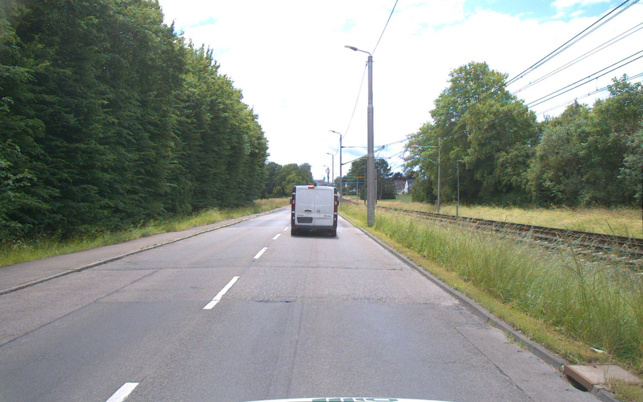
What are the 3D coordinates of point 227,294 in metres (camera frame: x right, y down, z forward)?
(-1.57, 1.46, 8.56)

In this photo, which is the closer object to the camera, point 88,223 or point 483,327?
point 483,327

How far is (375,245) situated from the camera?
60.9 feet

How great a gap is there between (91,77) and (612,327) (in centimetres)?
1994

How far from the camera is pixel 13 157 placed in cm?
1666

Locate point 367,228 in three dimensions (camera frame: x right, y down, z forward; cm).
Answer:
(200, 144, 2618)

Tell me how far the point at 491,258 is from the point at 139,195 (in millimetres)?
22033

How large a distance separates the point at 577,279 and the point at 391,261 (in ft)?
24.8

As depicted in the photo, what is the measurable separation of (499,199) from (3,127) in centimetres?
5415

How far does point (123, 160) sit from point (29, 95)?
8.44 m

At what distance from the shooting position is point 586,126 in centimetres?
4398

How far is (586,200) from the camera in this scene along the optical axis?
42970mm

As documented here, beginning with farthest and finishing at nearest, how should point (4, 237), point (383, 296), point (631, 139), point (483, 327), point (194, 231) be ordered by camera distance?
point (631, 139) → point (194, 231) → point (4, 237) → point (383, 296) → point (483, 327)

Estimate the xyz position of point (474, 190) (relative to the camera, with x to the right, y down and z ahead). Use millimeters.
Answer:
(18553, -883, 68121)

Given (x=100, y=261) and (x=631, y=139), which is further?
(x=631, y=139)

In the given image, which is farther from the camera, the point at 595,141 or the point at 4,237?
the point at 595,141

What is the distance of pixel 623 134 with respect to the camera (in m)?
44.4

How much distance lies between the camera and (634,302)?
4897 mm

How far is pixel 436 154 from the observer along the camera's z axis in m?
73.4

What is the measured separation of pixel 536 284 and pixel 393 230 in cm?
1287

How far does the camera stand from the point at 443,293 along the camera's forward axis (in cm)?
900

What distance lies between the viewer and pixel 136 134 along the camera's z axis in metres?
27.4

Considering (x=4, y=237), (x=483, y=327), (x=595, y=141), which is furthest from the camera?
(x=595, y=141)
